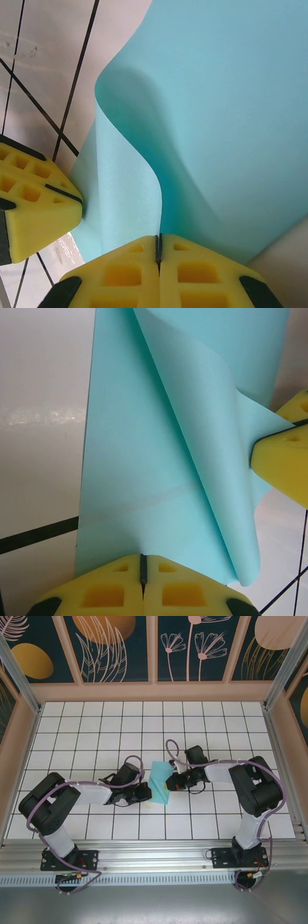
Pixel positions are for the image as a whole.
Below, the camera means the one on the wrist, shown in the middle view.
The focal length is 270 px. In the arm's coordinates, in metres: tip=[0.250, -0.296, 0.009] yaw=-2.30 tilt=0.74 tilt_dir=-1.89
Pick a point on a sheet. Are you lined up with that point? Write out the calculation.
Sheet: pixel (148, 477)
Spot straight below the gripper: (138, 565)
Gap right in the picture ≈ 0.004 m
Gap up in the picture ≈ 0.032 m
Picture right, in the arm's axes = (cos(yaw), sin(yaw)) = (cos(-2.30), sin(-2.30)) = (-0.666, -0.746)
Picture up, in the arm's axes = (-sin(yaw), cos(yaw)) = (0.746, -0.666)
Move = gap right × picture right + gap up × picture up = 0.004 × (-0.666, -0.746) + 0.032 × (0.746, -0.666) = (0.021, -0.024) m
Target = tip + move = (0.250, -0.296) + (0.021, -0.024) = (0.271, -0.320) m
Length of the move = √(0.021² + (-0.024)²) = 0.032 m
Lined up (within 0.02 m)? 0.032 ≥ 0.02, so no
